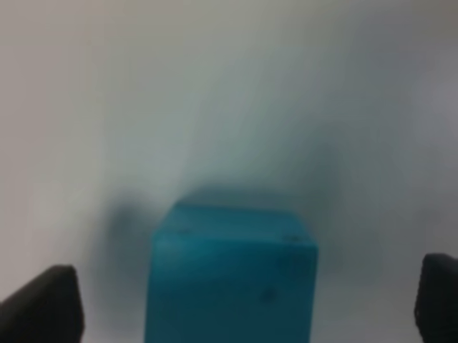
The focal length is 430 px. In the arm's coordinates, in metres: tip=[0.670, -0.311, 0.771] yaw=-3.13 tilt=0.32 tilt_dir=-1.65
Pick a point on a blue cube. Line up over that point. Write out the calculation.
Blue cube: pixel (232, 279)
Spot straight below the gripper: (244, 284)
Offset right in the picture ≈ -0.004 m
Offset up in the picture ≈ 0.005 m
Picture right, in the arm's axes = (cos(yaw), sin(yaw)) = (cos(-3.13), sin(-3.13)) = (-1.000, -0.012)
Picture up, in the arm's axes = (-sin(yaw), cos(yaw)) = (0.012, -1.000)
Move = offset right * picture right + offset up * picture up = -0.004 * (-1.000, -0.012) + 0.005 * (0.012, -1.000) = (0.004, -0.005) m
Goal = tip + move = (0.670, -0.311) + (0.004, -0.005) = (0.674, -0.316) m
Distance to move = sqrt(0.004^2 + (-0.005)^2) = 0.006 m
Lined up to begin with (within 0.02 m)? 0.006 < 0.02, so yes
